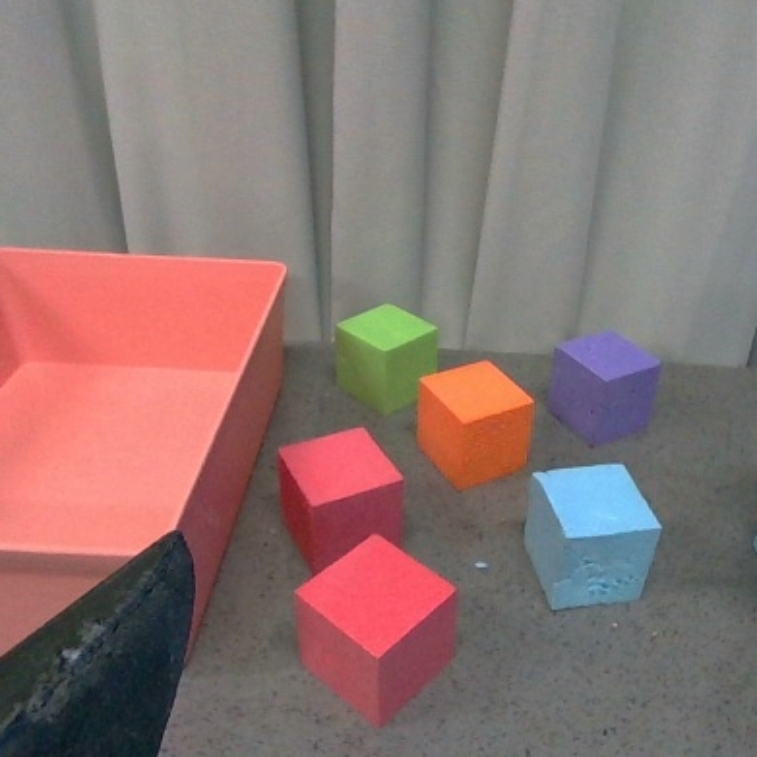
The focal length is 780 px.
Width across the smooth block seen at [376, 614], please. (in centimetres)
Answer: about 8.1 cm
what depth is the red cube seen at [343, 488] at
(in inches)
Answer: about 17.9 in
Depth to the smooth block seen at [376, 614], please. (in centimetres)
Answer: about 37.6 cm
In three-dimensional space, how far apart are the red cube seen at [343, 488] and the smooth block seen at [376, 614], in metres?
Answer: about 0.099 m
